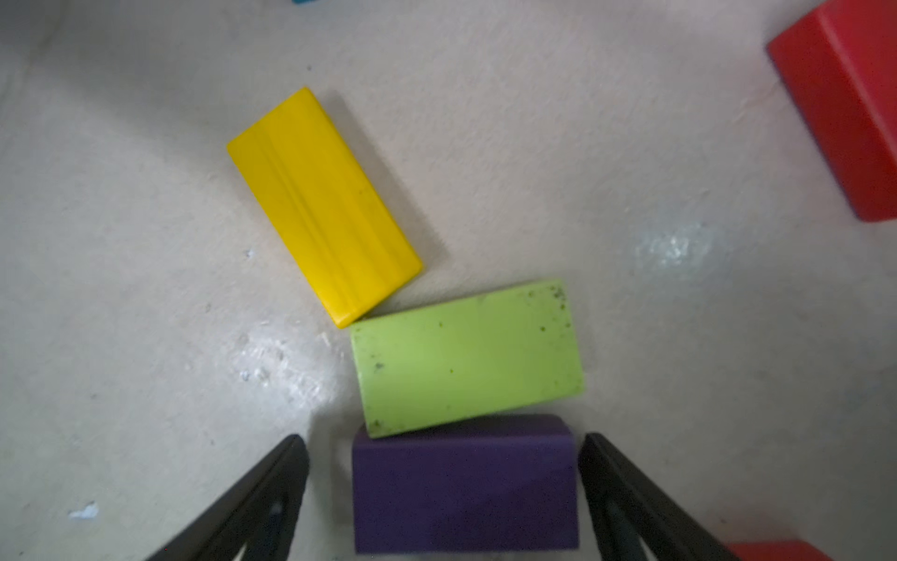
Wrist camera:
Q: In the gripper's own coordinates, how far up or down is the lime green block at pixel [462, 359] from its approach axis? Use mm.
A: 30 millimetres up.
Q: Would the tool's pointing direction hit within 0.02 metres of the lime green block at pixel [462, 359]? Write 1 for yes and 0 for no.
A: 0
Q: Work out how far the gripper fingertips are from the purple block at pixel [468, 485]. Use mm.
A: 10 millimetres.
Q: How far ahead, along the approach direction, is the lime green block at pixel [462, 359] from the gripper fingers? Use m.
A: 0.007 metres.
